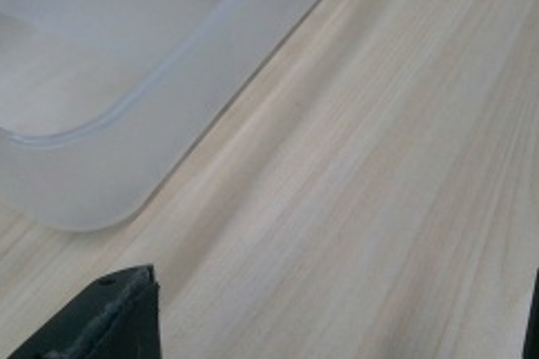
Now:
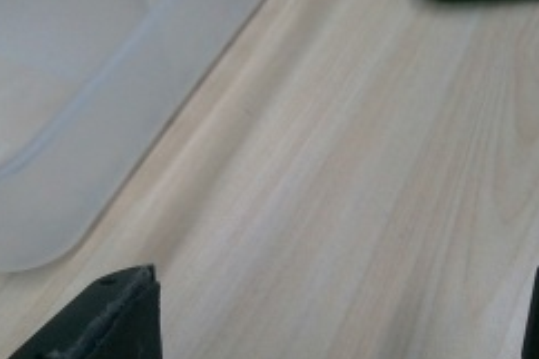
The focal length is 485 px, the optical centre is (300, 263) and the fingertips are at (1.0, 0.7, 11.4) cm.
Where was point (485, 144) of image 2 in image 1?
[524, 147]
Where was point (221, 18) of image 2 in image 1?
[278, 17]
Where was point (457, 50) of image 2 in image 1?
[498, 59]
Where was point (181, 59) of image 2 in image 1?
[243, 49]
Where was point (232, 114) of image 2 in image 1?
[283, 106]
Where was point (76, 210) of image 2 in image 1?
[142, 177]
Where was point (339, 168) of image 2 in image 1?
[383, 160]
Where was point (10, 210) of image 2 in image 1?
[89, 166]
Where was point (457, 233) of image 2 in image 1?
[495, 226]
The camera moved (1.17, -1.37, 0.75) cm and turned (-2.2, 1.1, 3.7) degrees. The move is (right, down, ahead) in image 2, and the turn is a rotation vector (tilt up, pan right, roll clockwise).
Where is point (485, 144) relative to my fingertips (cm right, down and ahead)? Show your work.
Match in image 1: (524, 147)
Lens distortion: small
Corrected for the turn = (524, 147) rotated by (2.2, -1.1, -3.7) degrees = (507, 114)
Parallax in y = 114 - 144 = -30 px
Pixels from centre = 114 - 263 = -149 px
Depth = (focal length * move down - pixels from centre * move ahead) / parallax = (485 * (-1.37) - (-149) * 0.75) / (-30) = (-664.45 - (-111.75)) / (-30) = -552.7 / (-30) = 18.4 cm
Right of the camera = (x - centre x) * depth / focal length = (485 - 300) * 18.4 / 485 = 7.0 cm
Down from the camera = (y - centre y) * depth / focal length = (144 - 263) * 18.4 / 485 = -4.5 cm
Offset = (right, down, depth) - fingertips = (7.0, -4.5, 18.4) - (1.0, 0.7, 11.4) = (6.0, -5.2, 7.0) cm
Is that point where the fingertips would close? no
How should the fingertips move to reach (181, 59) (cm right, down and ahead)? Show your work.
Match in image 1: (243, 49)
Lens distortion: small
Corrected for the turn = (243, 49) rotated by (2.2, -1.1, -3.7) degrees = (218, 30)
Parallax in x = 218 - 181 = 37 px
Pixels from centre = 218 - 300 = -82 px
Depth = (focal length * move right - pixels from centre * move ahead) / parallax = (485 * 1.17 - (-82) * 0.75) / 37 = (567.45 - (-61.5)) / 37 = 628.95 / 37 = 17.0 cm
Right of the camera = (x - centre x) * depth / focal length = (181 - 300) * 17.0 / 485 = -4.2 cm
Down from the camera = (y - centre y) * depth / focal length = (59 - 263) * 17.0 / 485 = -7.2 cm
Offset = (right, down, depth) - fingertips = (-4.2, -7.2, 17.0) - (1.0, 0.7, 11.4) = (-5.2, -7.9, 5.6) cm
Is that point where the fingertips would close? no
